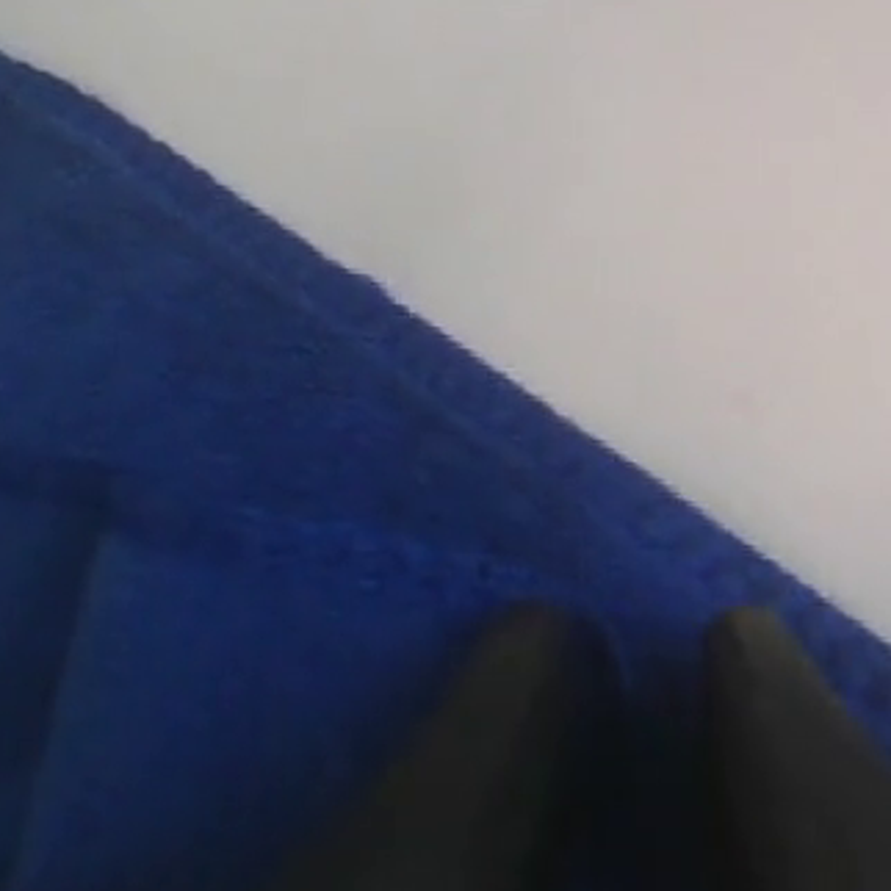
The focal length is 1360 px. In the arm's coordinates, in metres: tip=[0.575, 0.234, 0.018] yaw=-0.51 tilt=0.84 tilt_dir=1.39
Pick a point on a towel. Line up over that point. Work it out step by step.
Towel: pixel (87, 380)
Spot straight below the gripper: (644, 720)
Gap right in the image ≈ -0.072 m
Gap up in the image ≈ 0.043 m
Image right, in the arm's axes = (cos(yaw), sin(yaw)) = (cos(-0.51), sin(-0.51)) = (0.873, -0.488)
Image up, in the arm's axes = (-sin(yaw), cos(yaw)) = (0.488, 0.873)
Move = gap right × image right + gap up × image up = -0.072 × (0.873, -0.488) + 0.043 × (0.488, 0.873) = (-0.042, 0.073) m
New position = tip + move = (0.575, 0.234) + (-0.042, 0.073) = (0.533, 0.307) m
Distance to move = √((-0.042)² + 0.073²) = 0.084 m
Already lined up (within 0.02 m)? 0.084 ≥ 0.02, so no
